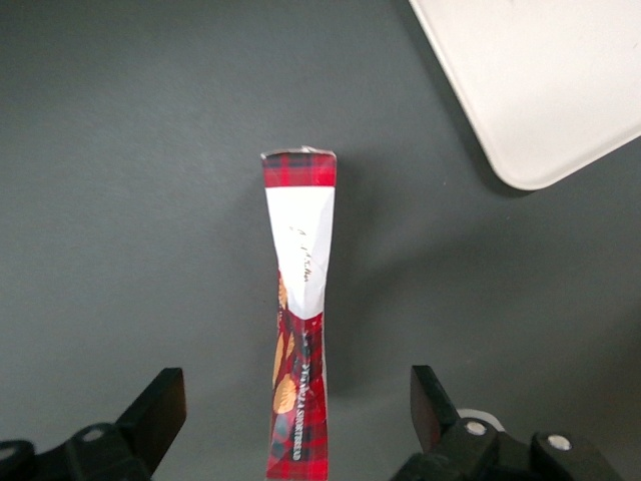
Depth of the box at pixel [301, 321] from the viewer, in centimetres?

The box at pixel [301, 321] sits about 21.7 cm away.

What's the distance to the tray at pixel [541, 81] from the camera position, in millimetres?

It's about 293 mm away.

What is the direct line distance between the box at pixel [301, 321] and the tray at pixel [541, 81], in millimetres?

Straight line: 255 mm.

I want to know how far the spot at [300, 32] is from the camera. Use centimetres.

The camera is 29.0 cm from the spot at [300, 32].

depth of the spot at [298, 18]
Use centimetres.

Estimated at 28.8 cm.

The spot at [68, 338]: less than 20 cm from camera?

no

